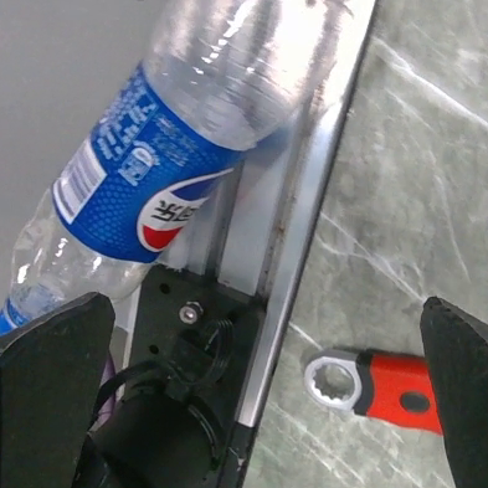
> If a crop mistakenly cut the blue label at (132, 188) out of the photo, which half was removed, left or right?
left
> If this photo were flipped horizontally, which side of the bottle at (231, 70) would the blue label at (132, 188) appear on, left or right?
right
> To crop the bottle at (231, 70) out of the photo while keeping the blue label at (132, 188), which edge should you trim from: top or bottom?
top
